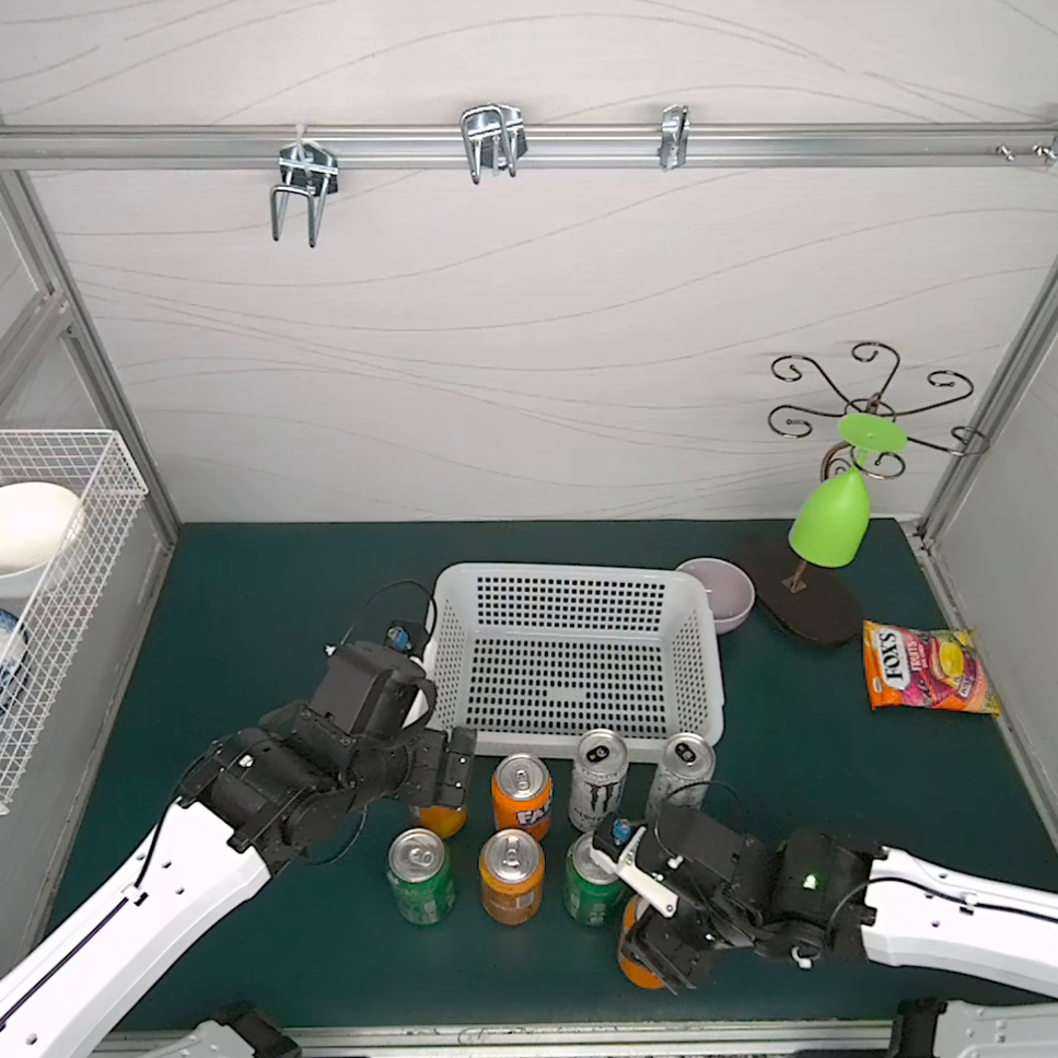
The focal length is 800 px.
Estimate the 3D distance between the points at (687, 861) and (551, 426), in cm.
72.6
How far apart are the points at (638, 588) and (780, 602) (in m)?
0.232
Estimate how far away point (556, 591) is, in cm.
117.2
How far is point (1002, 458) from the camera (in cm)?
113.4
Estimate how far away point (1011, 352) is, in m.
1.049
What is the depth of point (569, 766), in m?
0.859
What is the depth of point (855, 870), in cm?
54.7
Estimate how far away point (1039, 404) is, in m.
1.047
